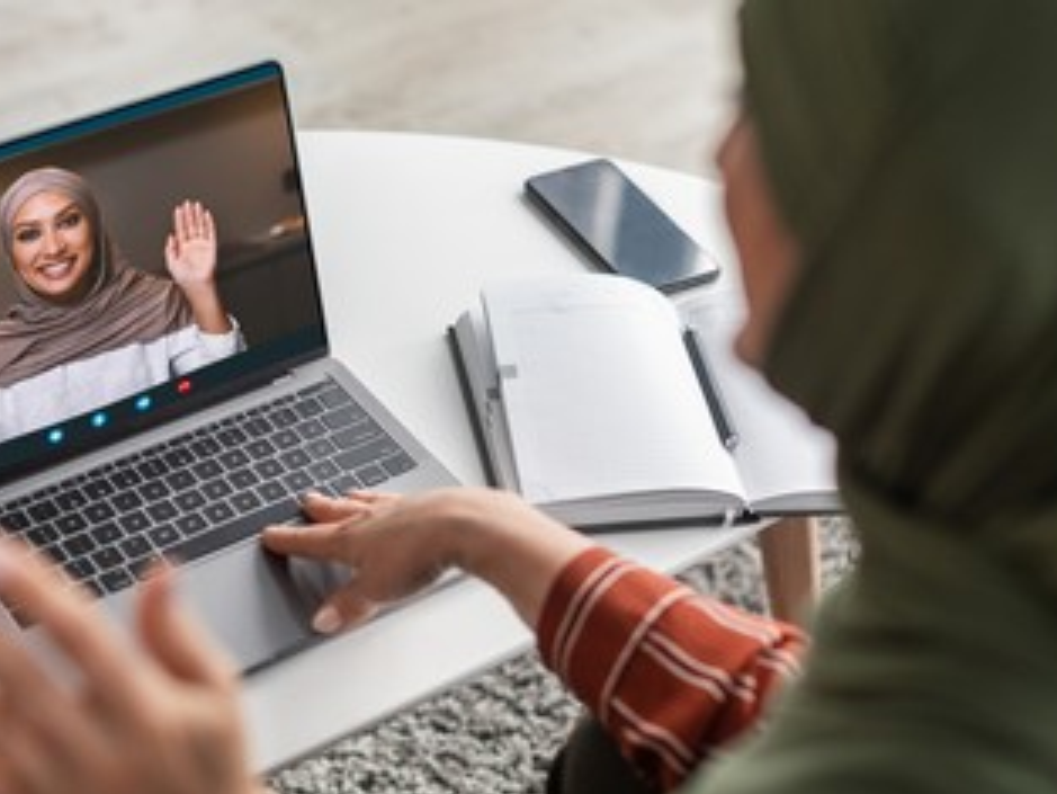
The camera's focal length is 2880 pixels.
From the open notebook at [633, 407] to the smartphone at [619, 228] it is 0.20 m.
